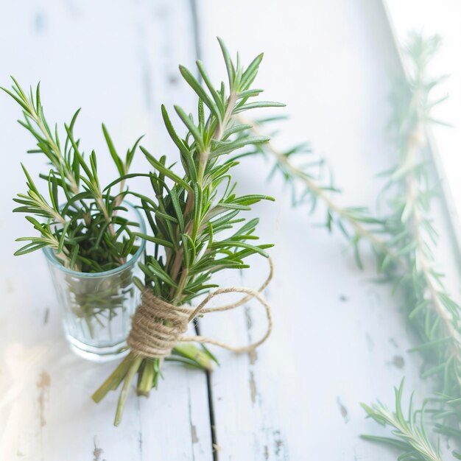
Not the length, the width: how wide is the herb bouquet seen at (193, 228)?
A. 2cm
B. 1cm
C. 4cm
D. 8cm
D
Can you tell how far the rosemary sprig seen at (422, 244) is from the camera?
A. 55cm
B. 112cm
A
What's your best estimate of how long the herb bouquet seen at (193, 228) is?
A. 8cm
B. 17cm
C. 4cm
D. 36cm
B
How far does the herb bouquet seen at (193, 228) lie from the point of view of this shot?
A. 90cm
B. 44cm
B
